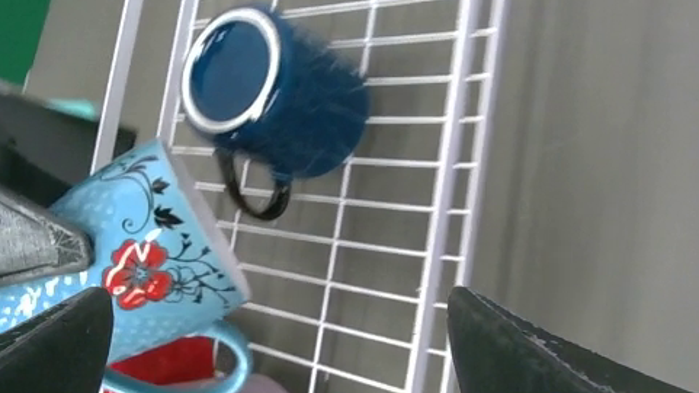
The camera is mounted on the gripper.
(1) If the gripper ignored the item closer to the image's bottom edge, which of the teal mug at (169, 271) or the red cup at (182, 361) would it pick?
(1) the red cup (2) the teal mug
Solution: (2)
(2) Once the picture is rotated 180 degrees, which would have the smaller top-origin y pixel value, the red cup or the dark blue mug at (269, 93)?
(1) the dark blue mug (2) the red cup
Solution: (2)
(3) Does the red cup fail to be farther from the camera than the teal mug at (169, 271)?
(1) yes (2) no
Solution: (2)
